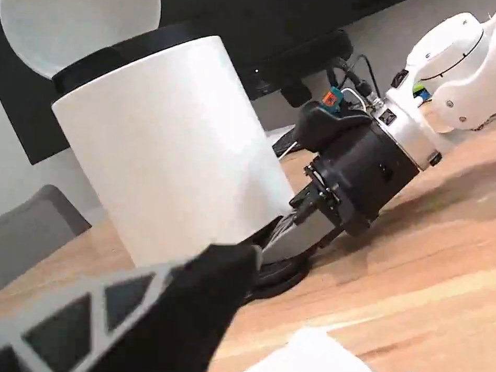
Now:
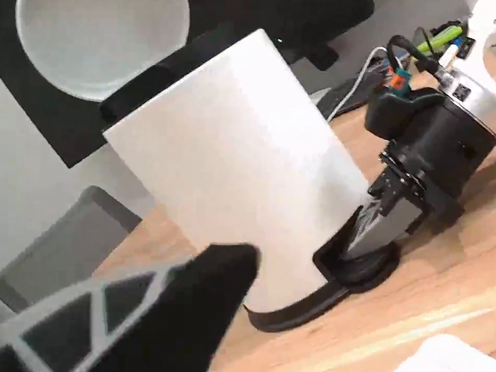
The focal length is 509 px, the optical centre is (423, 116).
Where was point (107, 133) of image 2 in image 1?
[55, 106]
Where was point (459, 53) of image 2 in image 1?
[393, 82]
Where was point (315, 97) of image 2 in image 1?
[282, 131]
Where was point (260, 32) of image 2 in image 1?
[216, 38]
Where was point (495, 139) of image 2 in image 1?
[415, 168]
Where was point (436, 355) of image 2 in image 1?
[303, 347]
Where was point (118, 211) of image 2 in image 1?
[69, 212]
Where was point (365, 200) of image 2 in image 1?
[285, 210]
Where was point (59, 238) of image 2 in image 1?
[8, 228]
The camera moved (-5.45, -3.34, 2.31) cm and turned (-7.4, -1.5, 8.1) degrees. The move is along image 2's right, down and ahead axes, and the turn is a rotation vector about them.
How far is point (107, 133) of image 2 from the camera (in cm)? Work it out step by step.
Same point in image 1: (55, 106)
Lens distortion: too large to triangulate
Estimated depth ≈ 40.0 cm
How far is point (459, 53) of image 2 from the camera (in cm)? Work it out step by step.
Same point in image 1: (393, 82)
Lens distortion: small
Corrected for the turn = (393, 82) rotated by (7.4, 1.5, -8.1) degrees = (397, 19)
Parallax in x = 397 - 459 = -62 px
Pixels from centre = 397 - 423 = -26 px
Depth = (focal length * move right - pixels from centre * move ahead) / parallax = (509 * (-5.45) - (-26) * 2.31) / (-62) = (-2774.05 - (-60.06)) / (-62) = -2713.99 / (-62) = 43.8 cm
